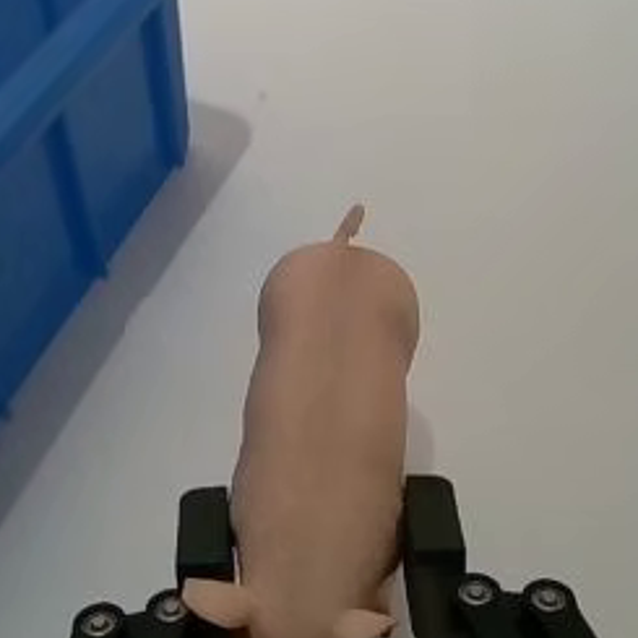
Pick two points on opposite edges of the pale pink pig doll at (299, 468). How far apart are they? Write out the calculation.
Real span ~ 2.7 cm
Edges: (238, 464), (401, 477)
Span in pixels = sqrt((401 - 238)**2 + (477 - 464)**2) = 164 px
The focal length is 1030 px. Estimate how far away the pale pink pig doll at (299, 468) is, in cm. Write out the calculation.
Depth = focal length * real span / span in pixels = 1030 * 2.7 / 164 = 17.0 cm
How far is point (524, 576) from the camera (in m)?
0.207
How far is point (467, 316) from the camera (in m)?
0.256
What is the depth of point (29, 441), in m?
0.231
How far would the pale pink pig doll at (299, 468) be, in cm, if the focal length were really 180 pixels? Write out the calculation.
Depth = focal length * real span / span in pixels = 180 * 2.7 / 164 = 3.0 cm
